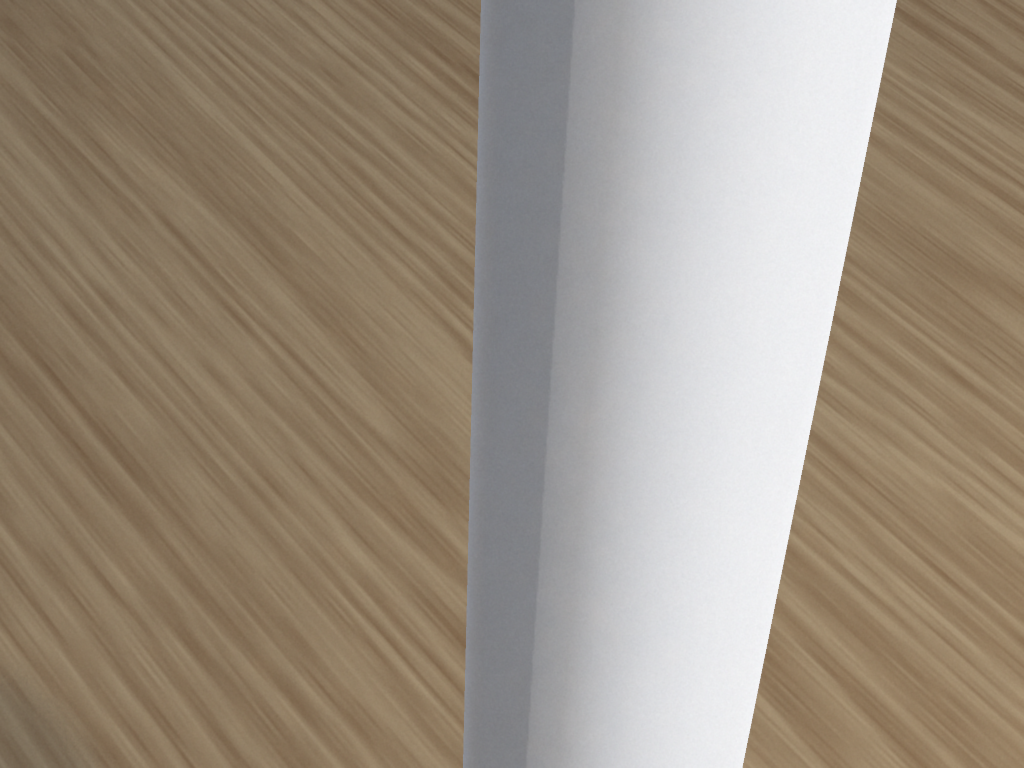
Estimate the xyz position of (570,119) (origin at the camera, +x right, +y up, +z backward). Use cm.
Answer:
(0.6, 2.8, -19.5)

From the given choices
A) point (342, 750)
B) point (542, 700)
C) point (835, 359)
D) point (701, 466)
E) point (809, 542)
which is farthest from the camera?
point (835, 359)

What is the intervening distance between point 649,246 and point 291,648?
0.583 m

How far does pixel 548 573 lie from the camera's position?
0.244 metres

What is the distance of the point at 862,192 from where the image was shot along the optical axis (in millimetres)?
944

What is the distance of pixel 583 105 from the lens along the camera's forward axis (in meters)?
0.193

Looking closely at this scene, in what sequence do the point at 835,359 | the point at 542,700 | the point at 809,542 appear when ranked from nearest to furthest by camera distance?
the point at 542,700 → the point at 809,542 → the point at 835,359

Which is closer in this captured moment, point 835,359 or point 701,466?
point 701,466

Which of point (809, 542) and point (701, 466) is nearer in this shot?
point (701, 466)

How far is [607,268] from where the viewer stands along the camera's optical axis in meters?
0.206

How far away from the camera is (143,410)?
845 mm

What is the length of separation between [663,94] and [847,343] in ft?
2.305

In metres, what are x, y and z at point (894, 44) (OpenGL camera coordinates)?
(0.211, 0.187, -1.022)

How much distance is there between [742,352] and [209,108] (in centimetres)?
80.2

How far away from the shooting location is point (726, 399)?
0.719ft

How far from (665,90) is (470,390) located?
668 mm

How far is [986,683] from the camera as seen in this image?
0.755 meters

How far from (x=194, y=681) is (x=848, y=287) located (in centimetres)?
36.8

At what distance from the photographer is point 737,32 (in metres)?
0.183

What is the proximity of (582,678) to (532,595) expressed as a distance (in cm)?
1.6

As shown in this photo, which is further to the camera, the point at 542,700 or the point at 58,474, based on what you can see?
the point at 58,474

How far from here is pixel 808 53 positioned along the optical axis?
0.188 meters

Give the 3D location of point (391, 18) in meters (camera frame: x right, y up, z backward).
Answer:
(-0.067, 0.204, -1.032)
